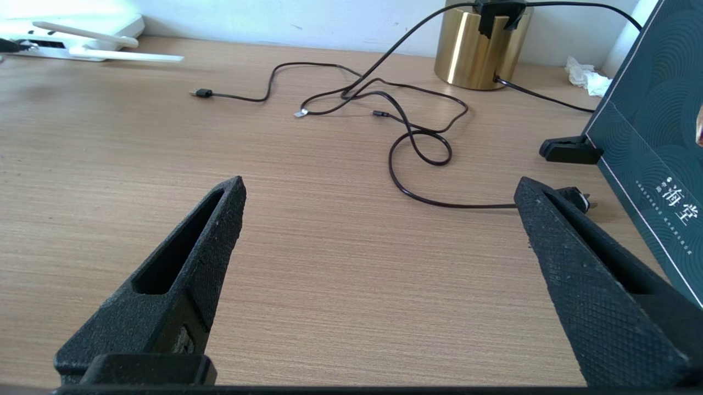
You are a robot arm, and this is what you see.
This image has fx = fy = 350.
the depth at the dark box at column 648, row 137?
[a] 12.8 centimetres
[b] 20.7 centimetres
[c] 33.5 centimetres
c
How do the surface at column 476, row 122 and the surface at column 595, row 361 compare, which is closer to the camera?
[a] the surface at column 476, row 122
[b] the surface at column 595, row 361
b
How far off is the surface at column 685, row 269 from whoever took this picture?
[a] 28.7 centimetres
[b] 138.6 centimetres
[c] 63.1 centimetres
a
